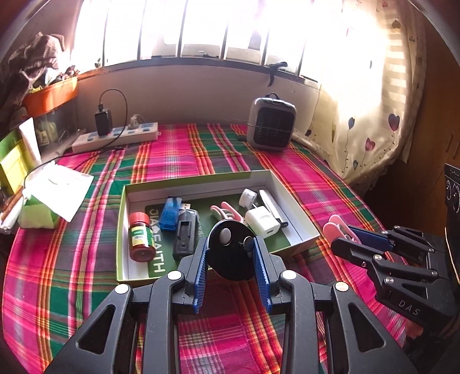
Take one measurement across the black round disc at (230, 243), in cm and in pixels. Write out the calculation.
Real size ~ 4.2 cm
Endpoints: (230, 280), (231, 218)
Apparent size = sqrt((231 - 230)**2 + (280 - 218)**2) = 62 px
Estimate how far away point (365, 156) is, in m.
0.492
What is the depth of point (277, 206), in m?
0.284
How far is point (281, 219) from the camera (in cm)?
25.9
